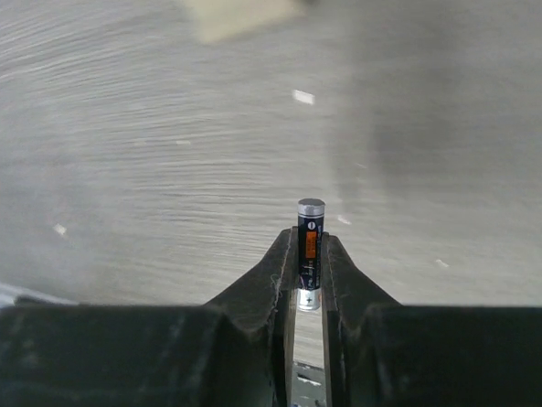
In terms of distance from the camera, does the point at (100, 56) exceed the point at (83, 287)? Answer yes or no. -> no
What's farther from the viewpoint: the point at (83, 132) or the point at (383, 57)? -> the point at (83, 132)
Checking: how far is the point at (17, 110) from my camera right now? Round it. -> 29 cm
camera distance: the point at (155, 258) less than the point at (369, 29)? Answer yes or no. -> no
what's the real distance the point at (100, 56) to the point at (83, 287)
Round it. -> 26 cm
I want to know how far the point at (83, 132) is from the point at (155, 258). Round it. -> 10 cm
